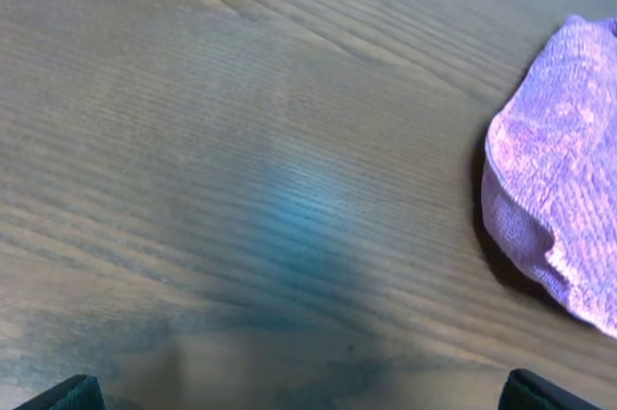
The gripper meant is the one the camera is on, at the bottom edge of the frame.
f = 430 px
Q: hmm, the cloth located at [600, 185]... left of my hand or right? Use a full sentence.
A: In the photo, the cloth is found to the right of the gripper.
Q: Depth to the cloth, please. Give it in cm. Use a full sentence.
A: The cloth appears at a camera distance of 28.2 cm.
